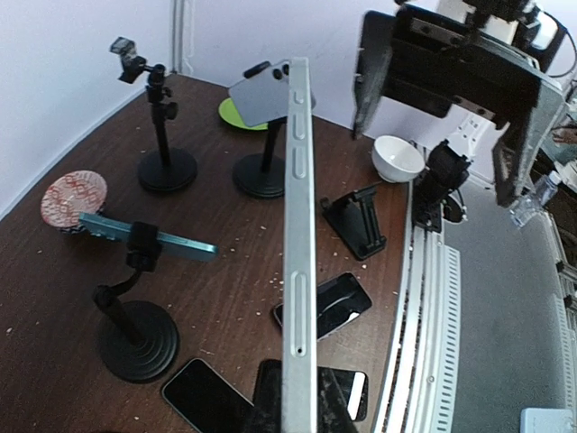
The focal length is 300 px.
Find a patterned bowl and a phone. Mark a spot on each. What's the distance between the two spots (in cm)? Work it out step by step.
Patterned bowl: at (78, 191), depth ≈ 42.7 cm
Phone: at (343, 299), depth ≈ 44.5 cm
Difference in the image plane ≈ 47.6 cm
Depth difference = 44.5 - 42.7 = 1.8 cm
Straight-line distance = sqrt(difference in the image plane^2 + depth difference^2) = sqrt(47.6^2 + 1.8^2) = 47.6 cm
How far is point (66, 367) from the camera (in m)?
0.291
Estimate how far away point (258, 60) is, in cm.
74.2
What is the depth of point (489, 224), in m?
0.649
